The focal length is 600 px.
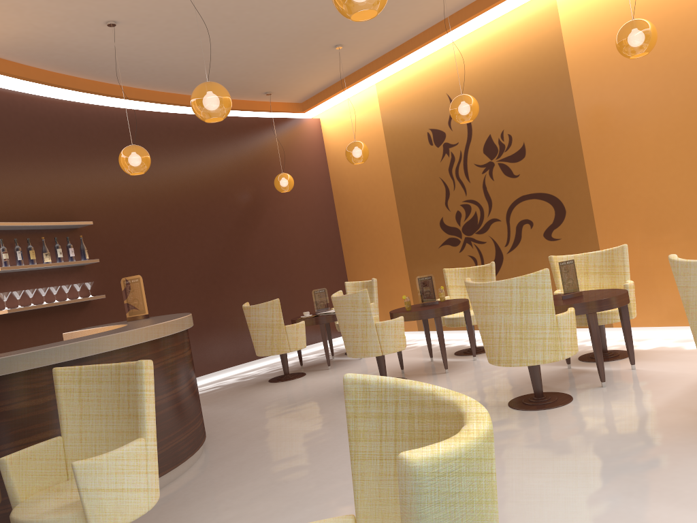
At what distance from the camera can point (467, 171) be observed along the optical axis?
7.90 meters

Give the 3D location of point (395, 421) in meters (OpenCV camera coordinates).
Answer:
(0.11, 0.37, 1.41)

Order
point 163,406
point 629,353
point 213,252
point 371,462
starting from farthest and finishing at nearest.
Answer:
point 213,252, point 629,353, point 163,406, point 371,462

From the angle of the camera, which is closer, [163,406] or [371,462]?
[371,462]

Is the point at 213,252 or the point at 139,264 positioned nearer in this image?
the point at 139,264

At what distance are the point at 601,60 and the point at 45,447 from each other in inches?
240

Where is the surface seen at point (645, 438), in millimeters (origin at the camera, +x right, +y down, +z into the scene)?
(1712, 1021, 3477)

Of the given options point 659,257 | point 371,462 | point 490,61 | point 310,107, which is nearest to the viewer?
point 371,462

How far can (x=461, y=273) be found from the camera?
7.51 m

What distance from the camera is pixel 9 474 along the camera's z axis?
2775 millimetres

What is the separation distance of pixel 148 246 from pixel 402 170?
3.72m

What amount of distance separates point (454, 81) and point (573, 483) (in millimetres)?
5956

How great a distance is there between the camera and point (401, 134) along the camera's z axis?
28.8 feet

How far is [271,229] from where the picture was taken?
9.45 metres

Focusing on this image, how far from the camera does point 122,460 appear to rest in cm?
258

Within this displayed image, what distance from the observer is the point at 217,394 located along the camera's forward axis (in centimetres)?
726

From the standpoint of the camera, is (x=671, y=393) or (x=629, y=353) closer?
(x=671, y=393)

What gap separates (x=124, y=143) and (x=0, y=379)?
5.05 metres

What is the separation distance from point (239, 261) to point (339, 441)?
4979 mm

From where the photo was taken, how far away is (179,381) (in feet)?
14.6

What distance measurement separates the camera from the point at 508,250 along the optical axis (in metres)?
7.56

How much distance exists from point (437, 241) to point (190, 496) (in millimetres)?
5485

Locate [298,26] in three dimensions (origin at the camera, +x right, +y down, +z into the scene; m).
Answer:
(-0.56, -2.64, 6.77)
